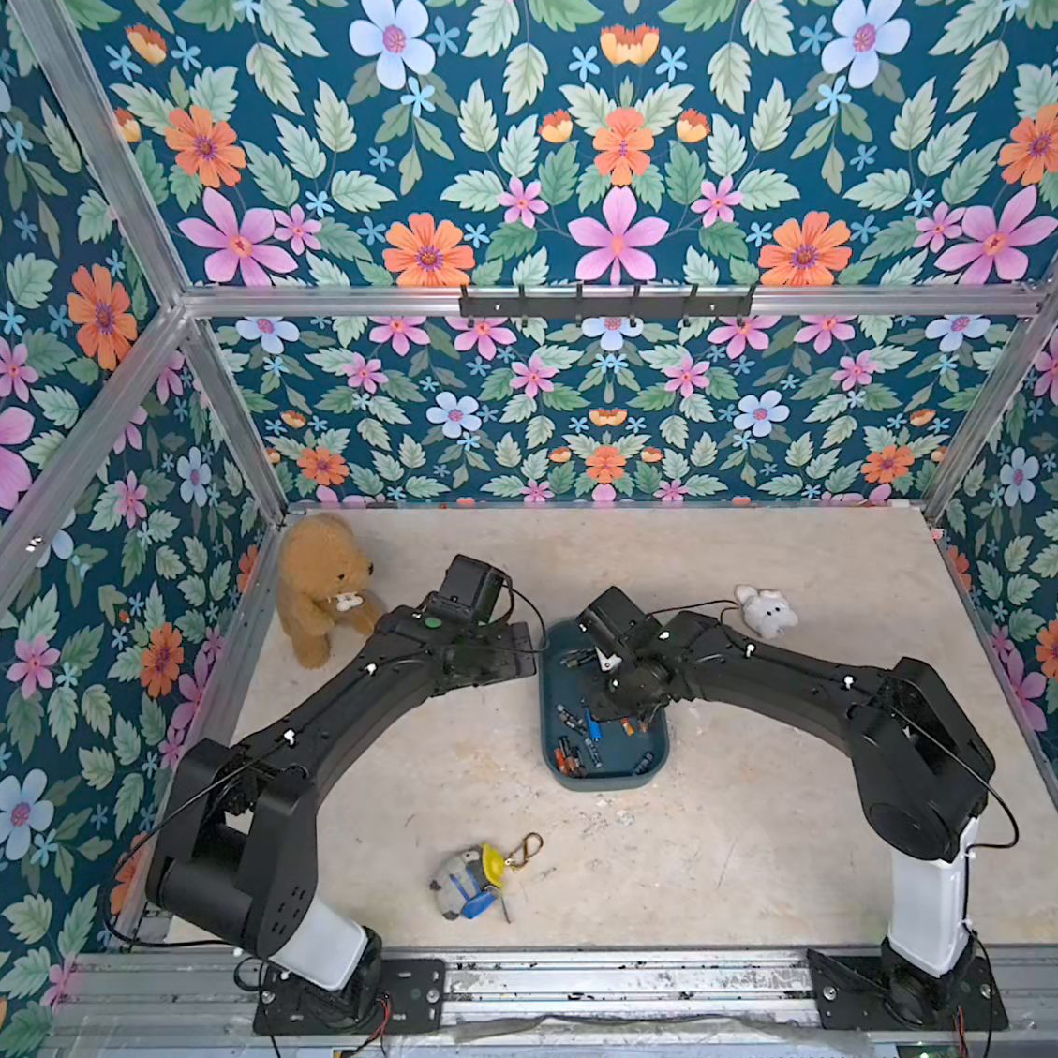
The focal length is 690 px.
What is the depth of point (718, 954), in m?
0.784
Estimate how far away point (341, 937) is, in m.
0.621
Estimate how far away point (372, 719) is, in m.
0.664
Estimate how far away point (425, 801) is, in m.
0.899
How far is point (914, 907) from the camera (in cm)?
60.3
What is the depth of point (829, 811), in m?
0.889
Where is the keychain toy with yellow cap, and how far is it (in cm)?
(468, 882), 79.1 cm
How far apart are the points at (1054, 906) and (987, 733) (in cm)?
22.7
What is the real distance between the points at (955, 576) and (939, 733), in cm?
77.9
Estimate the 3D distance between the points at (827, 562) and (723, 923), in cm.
60.3
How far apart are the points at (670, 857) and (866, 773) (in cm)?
41.1
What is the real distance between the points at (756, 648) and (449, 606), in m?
0.303
